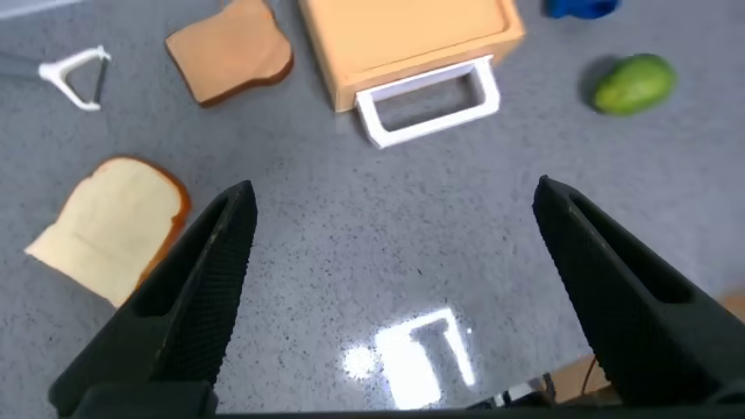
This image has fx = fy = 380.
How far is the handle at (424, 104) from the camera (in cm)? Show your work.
Physical size ≈ 14.7 cm
Opposite edges: (364, 122), (496, 83)
Apparent size = √((496 − 364)² + (122 − 83)²) = 138 px
Depth = focal length × physical size / apparent size = 380 × 14.7 / 138 = 40.5 cm
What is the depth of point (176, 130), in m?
0.400
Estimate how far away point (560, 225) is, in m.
0.104
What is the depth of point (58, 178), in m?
0.383
